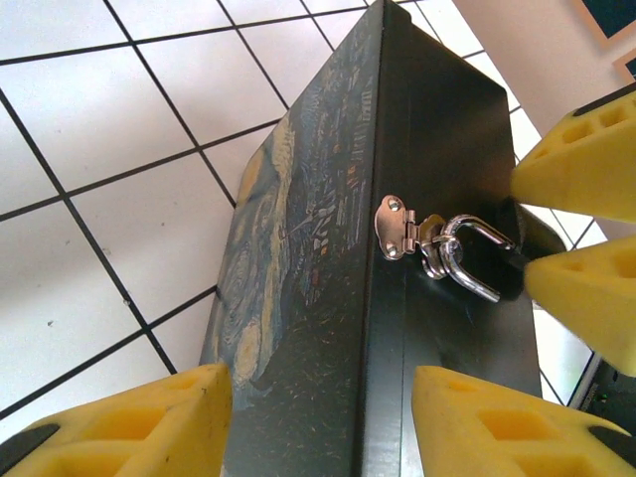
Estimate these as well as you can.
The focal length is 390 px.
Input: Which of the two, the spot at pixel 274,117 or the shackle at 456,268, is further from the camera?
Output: spot at pixel 274,117
